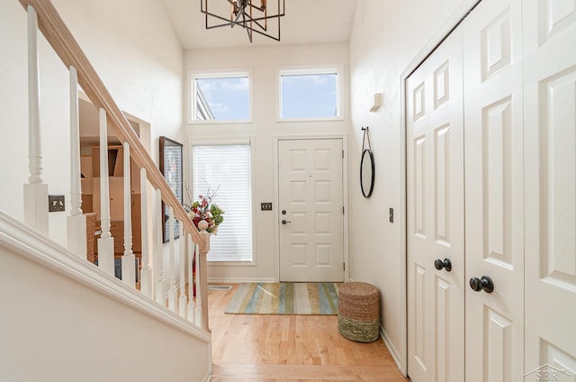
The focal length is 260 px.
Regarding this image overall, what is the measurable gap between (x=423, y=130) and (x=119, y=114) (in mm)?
1585

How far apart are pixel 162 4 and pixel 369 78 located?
2708mm

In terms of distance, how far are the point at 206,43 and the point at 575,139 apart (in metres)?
3.98

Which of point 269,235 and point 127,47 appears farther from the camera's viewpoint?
point 269,235

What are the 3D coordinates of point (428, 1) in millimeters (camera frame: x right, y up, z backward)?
(802, 1078, -1474)

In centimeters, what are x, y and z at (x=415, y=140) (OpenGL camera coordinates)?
(83, 33, -169)

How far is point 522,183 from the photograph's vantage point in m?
0.89

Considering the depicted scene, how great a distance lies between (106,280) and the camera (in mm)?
858

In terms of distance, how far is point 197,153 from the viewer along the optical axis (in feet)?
12.3

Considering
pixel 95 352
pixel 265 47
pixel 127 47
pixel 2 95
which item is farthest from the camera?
pixel 265 47

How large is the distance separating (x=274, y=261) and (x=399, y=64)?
2822 millimetres

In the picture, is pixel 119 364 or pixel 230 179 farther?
pixel 230 179

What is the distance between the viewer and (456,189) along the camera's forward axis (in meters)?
1.25

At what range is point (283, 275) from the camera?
3693 millimetres

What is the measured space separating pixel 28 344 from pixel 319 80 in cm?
386

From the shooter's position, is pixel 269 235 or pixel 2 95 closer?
pixel 2 95

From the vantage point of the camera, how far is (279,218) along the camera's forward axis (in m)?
3.70

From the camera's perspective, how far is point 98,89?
2.88 feet

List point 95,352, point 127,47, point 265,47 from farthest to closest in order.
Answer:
point 265,47, point 127,47, point 95,352

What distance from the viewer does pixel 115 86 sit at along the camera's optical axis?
2.34 meters

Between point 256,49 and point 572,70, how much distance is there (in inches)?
142

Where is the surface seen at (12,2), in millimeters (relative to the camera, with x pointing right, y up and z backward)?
(-1560, 1067, -1465)

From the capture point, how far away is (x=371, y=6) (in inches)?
102
